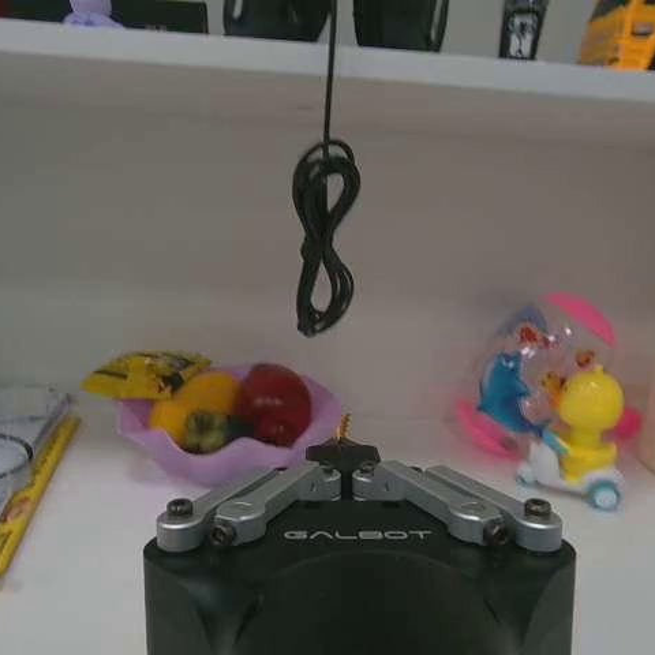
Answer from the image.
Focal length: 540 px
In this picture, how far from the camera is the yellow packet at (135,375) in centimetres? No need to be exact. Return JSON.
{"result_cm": 53}

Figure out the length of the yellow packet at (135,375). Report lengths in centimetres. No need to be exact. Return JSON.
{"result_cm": 10}

